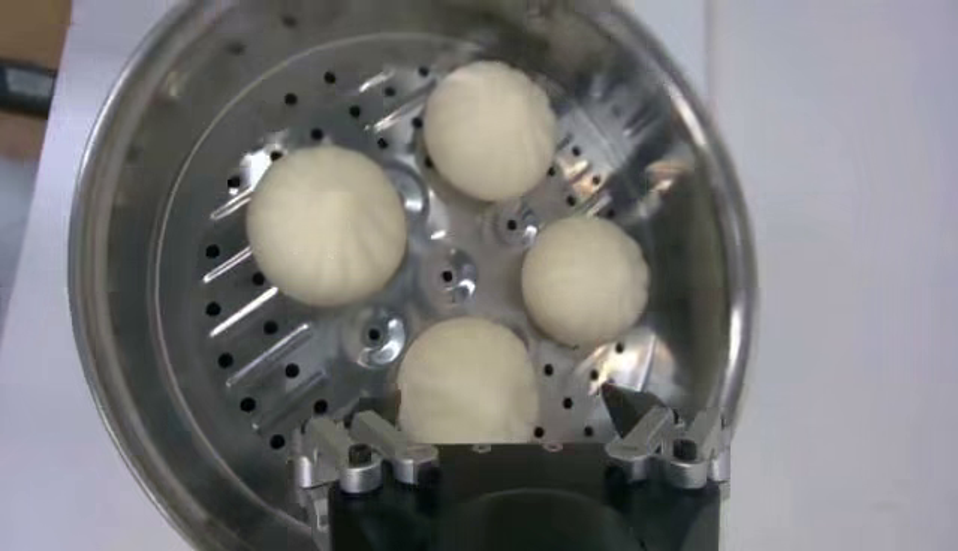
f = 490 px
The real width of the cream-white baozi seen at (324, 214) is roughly seven centimetres.
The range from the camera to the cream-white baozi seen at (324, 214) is twenty centimetres.
